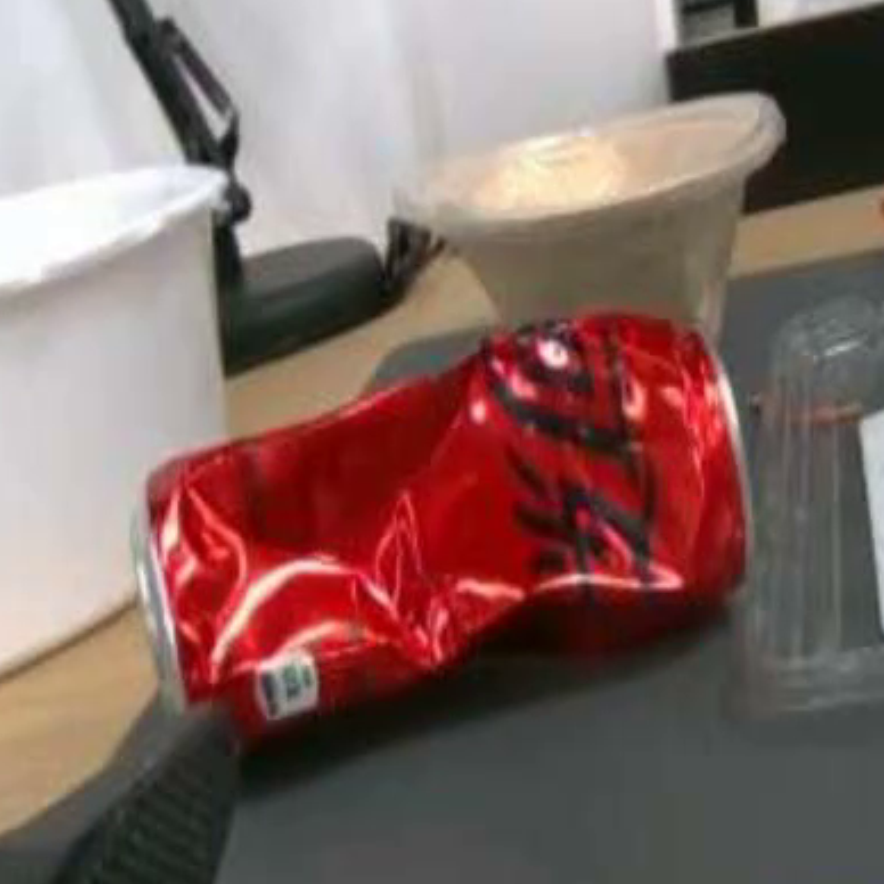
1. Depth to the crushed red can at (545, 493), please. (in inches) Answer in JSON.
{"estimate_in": 10.2}
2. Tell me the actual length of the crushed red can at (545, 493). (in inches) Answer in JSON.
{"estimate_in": 5.3}
